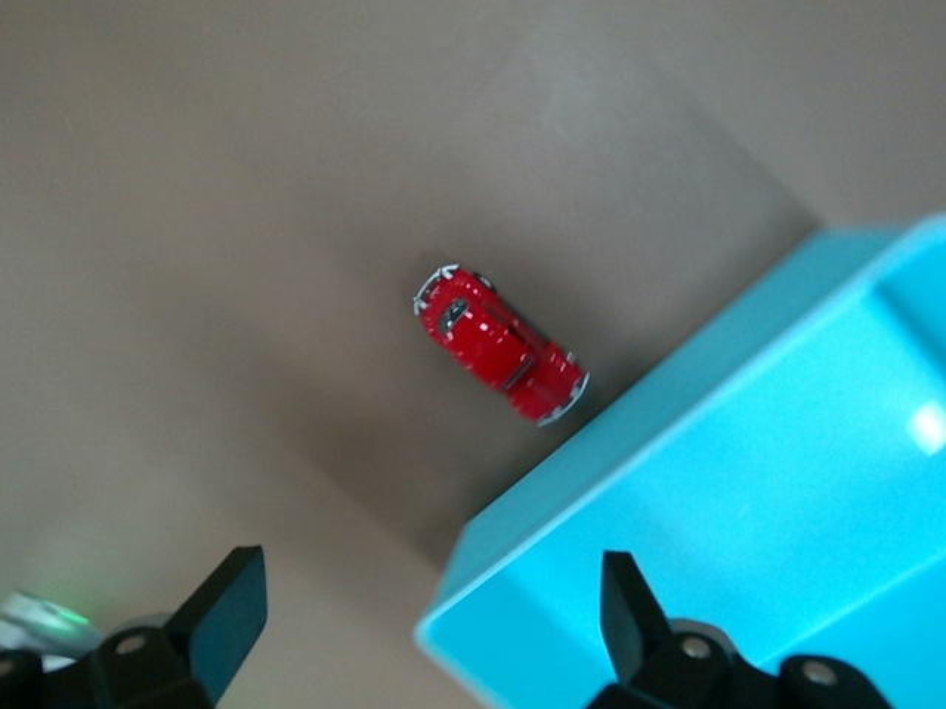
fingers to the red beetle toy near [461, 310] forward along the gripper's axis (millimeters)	160
